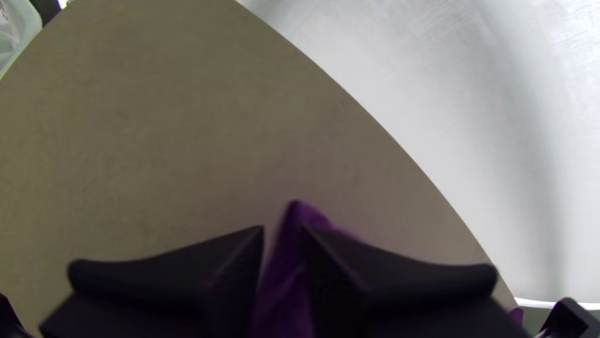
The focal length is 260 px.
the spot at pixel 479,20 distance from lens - 172 mm
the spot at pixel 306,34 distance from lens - 298 mm
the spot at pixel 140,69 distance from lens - 159 mm
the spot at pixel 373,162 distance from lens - 246 mm
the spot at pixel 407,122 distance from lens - 346 mm
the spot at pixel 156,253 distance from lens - 152 mm
